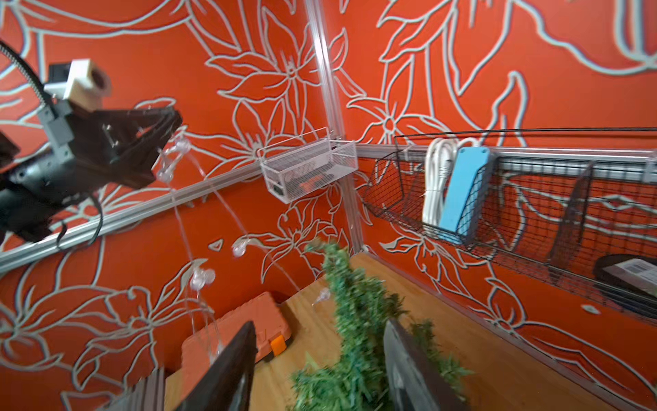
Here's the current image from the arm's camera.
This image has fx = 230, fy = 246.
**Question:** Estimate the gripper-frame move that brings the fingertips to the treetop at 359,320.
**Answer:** right by 3.0 cm, then down by 7.6 cm, then forward by 6.3 cm

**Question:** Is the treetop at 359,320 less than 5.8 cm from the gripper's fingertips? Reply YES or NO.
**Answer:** NO

